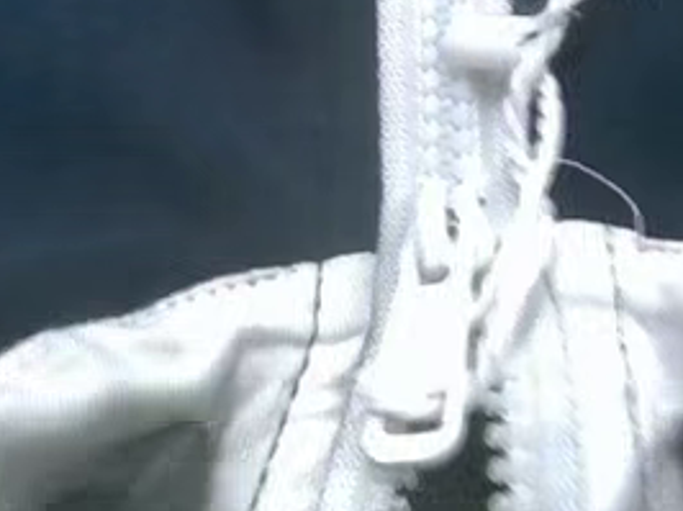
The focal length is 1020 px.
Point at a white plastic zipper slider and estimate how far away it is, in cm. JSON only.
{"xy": [422, 373], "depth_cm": 9.8}
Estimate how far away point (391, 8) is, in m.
0.11
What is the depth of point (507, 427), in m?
0.10
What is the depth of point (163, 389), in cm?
9.6
